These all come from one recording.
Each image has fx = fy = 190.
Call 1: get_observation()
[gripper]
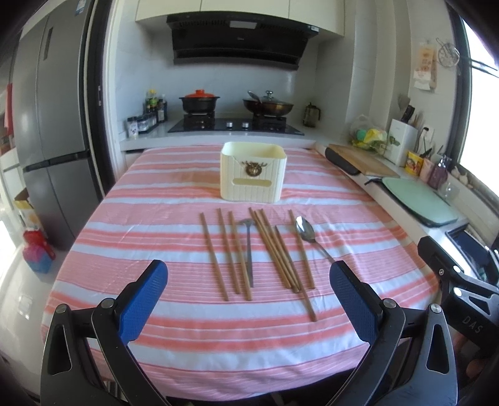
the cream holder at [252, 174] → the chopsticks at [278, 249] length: 19.1 cm
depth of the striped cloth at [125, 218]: 40.7 cm
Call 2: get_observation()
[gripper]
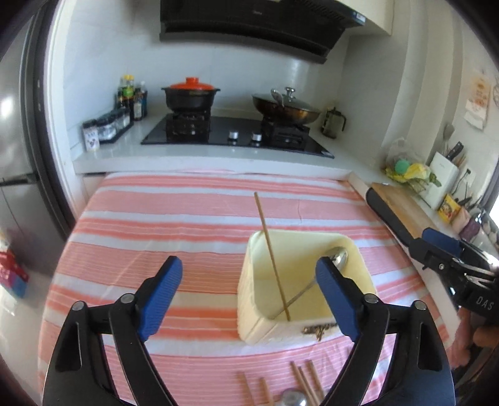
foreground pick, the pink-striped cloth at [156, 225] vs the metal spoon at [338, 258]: The metal spoon
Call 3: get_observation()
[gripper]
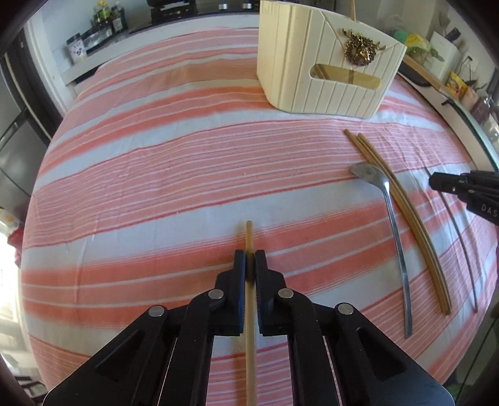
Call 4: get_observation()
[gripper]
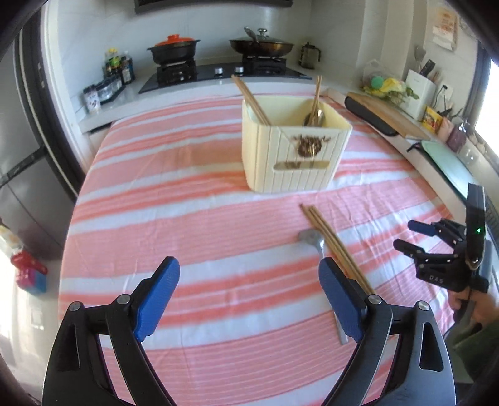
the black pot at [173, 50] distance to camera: 57.2 cm
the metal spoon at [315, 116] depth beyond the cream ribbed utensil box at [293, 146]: 6.8 cm
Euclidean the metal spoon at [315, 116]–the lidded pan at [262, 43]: 60.2 cm
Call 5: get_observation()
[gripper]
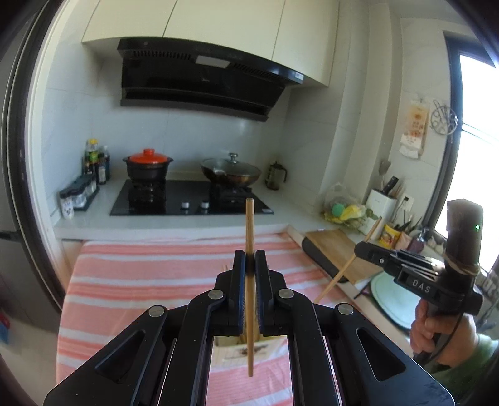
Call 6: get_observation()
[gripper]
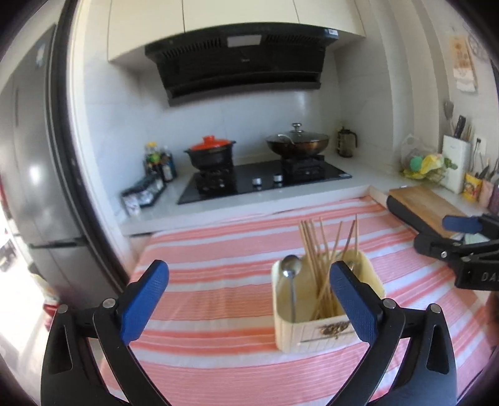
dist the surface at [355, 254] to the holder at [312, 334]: 15.4 cm
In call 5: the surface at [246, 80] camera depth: 86.9 cm
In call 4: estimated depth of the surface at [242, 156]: 36.6 cm
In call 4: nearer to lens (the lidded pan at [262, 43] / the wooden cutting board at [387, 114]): The wooden cutting board
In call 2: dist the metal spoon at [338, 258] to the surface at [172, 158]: 49.5 cm
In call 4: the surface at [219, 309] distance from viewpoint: 20.3 cm
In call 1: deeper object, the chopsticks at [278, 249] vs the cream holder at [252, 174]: The cream holder
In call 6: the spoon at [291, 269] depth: 29.8 cm
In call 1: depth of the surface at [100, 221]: 38.5 cm
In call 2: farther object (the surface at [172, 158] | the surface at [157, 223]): The surface at [172, 158]
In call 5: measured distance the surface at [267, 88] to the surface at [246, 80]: 13.4 cm
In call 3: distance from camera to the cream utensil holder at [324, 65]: 14.2 cm
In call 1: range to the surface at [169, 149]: 81.2 cm
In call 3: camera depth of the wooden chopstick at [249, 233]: 13.4 cm
